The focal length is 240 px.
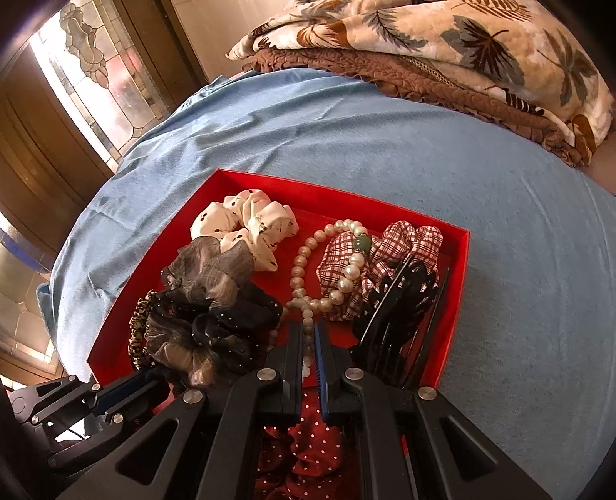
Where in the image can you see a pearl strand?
(304, 269)

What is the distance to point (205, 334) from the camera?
0.125 metres

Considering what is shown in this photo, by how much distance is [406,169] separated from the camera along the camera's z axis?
8.63 inches

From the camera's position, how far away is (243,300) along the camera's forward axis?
0.123 meters

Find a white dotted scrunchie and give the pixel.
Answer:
(246, 227)

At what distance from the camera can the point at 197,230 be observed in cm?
17.3

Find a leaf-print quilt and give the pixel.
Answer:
(443, 42)

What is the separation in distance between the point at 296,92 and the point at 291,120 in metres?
0.114

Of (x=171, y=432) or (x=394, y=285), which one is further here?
(x=394, y=285)

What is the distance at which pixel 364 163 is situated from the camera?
0.234 meters

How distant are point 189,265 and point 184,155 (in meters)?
0.267

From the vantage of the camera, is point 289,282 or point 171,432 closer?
point 171,432

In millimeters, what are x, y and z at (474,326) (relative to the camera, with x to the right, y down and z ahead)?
(124, 44, 135)

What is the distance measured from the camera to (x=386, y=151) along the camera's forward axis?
238 millimetres

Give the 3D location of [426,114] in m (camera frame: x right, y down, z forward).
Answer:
(0.190, -0.233, 0.273)

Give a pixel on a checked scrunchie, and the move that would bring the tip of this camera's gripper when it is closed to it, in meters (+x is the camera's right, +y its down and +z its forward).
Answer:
(389, 246), offset (0.052, -0.048, 0.011)

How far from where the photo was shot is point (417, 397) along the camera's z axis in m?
0.065

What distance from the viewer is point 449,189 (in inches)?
7.77

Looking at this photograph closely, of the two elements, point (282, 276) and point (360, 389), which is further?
point (282, 276)

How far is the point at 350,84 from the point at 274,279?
15.20 inches

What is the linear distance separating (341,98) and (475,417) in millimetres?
456
